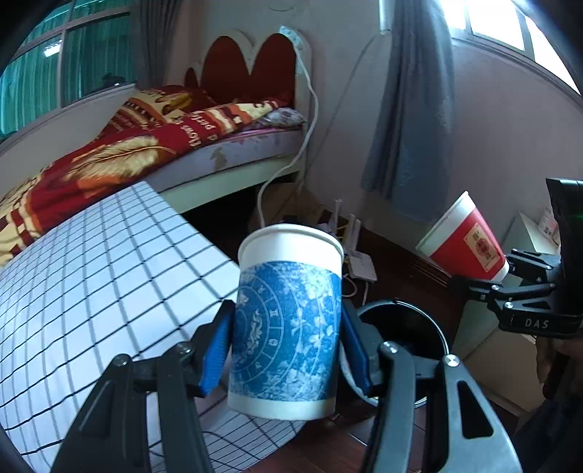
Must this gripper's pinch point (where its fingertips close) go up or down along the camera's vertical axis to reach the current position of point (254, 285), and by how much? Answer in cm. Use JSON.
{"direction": "up", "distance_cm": 1.9}

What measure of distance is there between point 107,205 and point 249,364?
499 mm

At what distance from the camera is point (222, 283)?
21.0 centimetres

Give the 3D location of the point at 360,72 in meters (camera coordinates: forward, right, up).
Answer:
(0.622, 0.288, 0.674)

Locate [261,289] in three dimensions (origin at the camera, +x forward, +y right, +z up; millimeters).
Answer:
(93, -10, -18)

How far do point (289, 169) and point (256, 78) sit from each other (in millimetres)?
546

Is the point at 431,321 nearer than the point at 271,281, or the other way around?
the point at 271,281

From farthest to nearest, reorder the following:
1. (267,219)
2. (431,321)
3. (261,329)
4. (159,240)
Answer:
1. (267,219)
2. (431,321)
3. (159,240)
4. (261,329)

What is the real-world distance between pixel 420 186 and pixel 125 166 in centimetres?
81.2

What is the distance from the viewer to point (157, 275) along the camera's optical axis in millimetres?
218

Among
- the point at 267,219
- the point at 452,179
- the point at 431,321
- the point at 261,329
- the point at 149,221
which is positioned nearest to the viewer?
the point at 261,329

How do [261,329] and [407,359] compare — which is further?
[261,329]

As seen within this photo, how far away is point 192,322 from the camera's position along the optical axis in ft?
0.57

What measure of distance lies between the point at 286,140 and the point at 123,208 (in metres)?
0.69

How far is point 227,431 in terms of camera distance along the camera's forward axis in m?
0.19

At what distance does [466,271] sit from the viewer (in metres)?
0.14

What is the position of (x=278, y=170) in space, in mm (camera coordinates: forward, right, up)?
(912, -30, 332)

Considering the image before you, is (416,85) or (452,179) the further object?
(452,179)

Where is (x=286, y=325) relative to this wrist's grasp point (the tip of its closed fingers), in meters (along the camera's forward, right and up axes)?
(-0.046, 0.001, 0.005)

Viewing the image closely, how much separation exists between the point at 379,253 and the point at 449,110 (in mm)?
669

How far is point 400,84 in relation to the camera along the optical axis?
45.0 centimetres

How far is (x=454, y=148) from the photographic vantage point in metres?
0.54

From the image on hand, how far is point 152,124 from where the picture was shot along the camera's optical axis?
787 millimetres

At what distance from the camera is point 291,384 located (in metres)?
0.07

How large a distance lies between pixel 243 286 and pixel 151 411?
0.13m

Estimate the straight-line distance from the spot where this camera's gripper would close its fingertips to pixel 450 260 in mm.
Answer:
144

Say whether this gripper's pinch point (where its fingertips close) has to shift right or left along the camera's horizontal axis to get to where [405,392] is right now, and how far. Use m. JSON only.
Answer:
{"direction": "right", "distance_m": 0.036}
